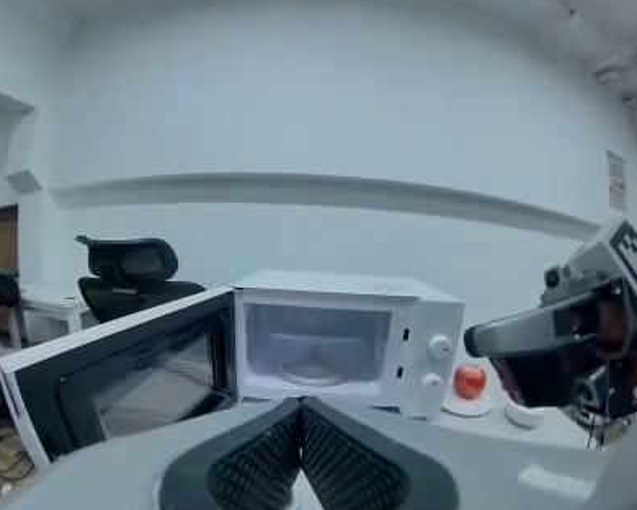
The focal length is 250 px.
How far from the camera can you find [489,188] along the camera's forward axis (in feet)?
4.727

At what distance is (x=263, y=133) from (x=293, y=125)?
17.7 centimetres

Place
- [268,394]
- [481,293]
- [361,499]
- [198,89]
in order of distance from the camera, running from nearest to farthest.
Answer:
[361,499], [268,394], [198,89], [481,293]

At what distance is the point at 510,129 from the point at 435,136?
0.648 metres

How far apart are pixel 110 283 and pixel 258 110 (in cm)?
123.7

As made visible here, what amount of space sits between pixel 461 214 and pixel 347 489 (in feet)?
5.871

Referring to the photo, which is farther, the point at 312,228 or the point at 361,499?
the point at 312,228

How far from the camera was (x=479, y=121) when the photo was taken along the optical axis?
4.628 ft

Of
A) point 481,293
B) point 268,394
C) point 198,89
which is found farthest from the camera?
point 481,293

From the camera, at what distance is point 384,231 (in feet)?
5.013

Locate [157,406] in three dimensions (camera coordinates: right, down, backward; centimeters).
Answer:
(-20.6, 19.1, -24.4)

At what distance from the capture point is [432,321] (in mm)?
408

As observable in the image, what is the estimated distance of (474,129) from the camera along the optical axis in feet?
4.631

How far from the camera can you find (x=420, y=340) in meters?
0.412

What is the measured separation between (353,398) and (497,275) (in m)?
1.676

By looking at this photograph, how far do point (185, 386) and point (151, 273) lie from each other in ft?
1.661

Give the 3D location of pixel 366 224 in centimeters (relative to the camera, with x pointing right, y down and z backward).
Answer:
(29.9, -19.0, -152.2)

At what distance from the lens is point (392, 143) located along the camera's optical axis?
139.5 cm

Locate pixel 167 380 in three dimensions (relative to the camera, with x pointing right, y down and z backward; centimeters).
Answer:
(-19.9, 16.3, -26.7)

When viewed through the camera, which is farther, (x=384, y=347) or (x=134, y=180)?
(x=134, y=180)

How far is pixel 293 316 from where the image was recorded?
719 millimetres

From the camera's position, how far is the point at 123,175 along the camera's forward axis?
4.435 ft

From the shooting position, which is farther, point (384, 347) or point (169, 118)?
point (169, 118)
